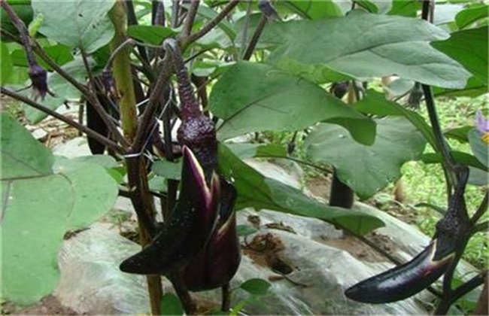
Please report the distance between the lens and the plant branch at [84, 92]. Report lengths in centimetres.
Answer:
around 93.5 centimetres
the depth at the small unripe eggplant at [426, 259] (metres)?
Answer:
around 0.994 metres
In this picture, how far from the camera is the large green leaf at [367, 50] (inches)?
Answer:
around 40.1 inches
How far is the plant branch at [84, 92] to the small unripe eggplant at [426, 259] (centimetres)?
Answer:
around 37.1 centimetres
